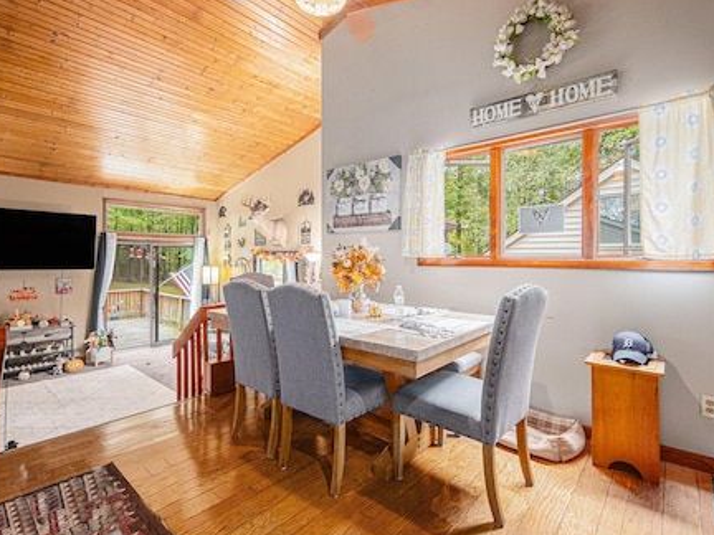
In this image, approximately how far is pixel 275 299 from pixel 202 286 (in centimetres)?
557

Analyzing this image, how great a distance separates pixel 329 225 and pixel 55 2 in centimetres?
278

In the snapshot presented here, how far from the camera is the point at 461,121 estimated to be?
301cm

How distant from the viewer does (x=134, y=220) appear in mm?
6454

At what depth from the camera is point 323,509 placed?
1799 mm

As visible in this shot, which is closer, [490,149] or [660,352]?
[660,352]

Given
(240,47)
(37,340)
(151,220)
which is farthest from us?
(151,220)

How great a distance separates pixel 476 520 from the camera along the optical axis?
1.73 m

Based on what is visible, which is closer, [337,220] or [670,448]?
[670,448]

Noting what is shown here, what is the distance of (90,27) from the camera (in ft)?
10.5

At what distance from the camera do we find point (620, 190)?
2.45 metres

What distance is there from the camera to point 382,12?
353 centimetres

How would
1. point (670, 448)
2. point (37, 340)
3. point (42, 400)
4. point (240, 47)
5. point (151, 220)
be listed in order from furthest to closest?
point (151, 220), point (37, 340), point (42, 400), point (240, 47), point (670, 448)

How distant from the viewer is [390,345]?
1.78m

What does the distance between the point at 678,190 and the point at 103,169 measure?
6336mm

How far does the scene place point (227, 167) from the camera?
601 cm

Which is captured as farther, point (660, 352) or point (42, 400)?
point (42, 400)

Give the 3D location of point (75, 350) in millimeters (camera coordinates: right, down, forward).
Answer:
(-4332, 1283, 5801)

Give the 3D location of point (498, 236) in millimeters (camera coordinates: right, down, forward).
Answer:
(1040, -225, 2880)

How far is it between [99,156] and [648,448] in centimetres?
624

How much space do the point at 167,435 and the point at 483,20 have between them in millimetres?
3702

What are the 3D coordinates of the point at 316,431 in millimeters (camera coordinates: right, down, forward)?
(-279, 1114, 2594)

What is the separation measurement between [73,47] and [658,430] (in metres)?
5.03
